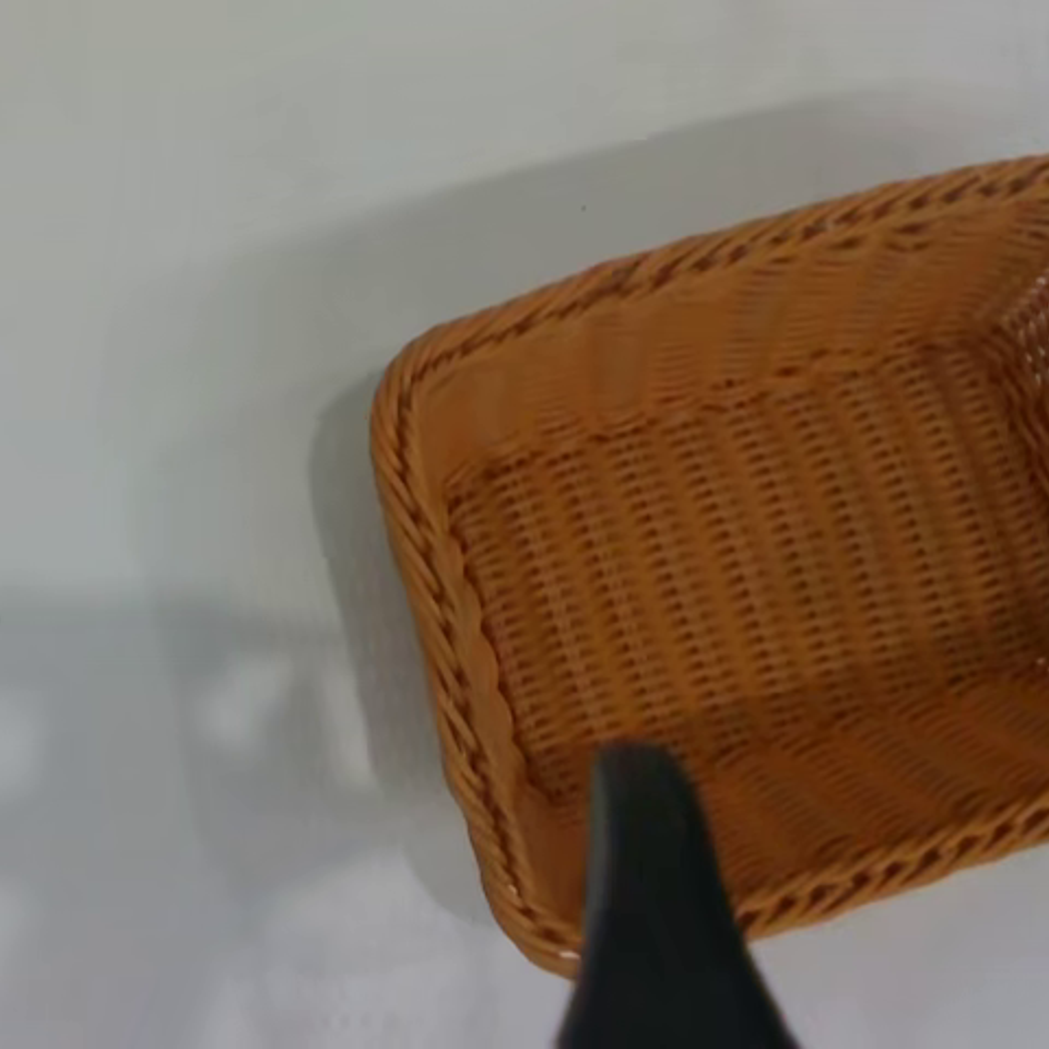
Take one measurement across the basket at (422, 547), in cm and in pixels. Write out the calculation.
True size ≈ 20.7 cm
Edges: (699, 237), (862, 905)
Apparent size = sqrt((862 - 699)^2 + (905 - 237)^2) = 688 px
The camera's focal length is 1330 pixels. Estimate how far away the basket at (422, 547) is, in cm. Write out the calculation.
Depth = focal length * true size / apparent size = 1330 * 20.7 / 688 = 40.0 cm
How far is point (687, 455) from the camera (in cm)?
49.4
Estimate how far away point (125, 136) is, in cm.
49.5
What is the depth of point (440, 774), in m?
0.48
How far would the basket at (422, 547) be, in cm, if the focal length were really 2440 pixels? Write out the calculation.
Depth = focal length * true size / apparent size = 2440 * 20.7 / 688 = 73.4 cm
